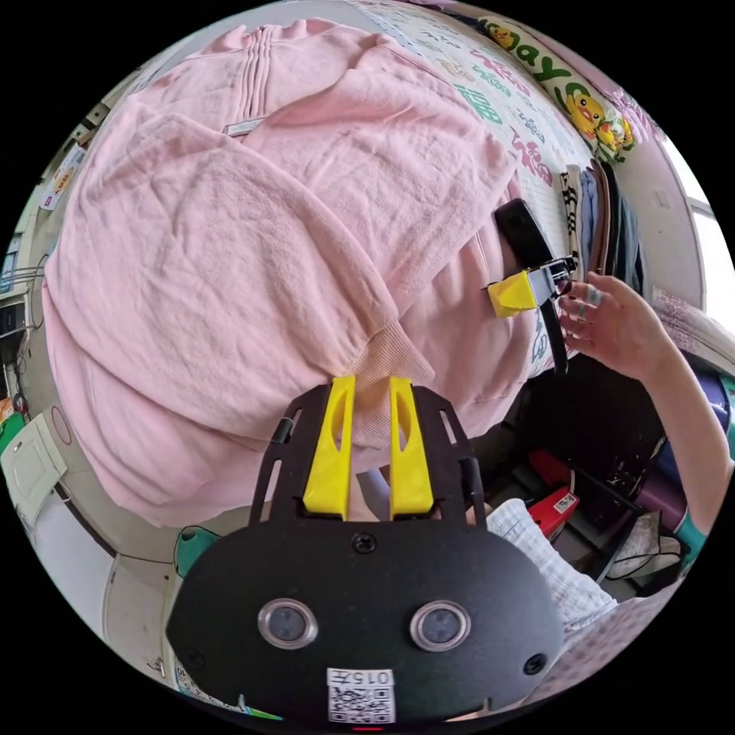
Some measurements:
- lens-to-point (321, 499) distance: 6.2 cm
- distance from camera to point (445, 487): 6.5 cm
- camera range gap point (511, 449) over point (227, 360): 119.9 cm
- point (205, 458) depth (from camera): 17.2 cm
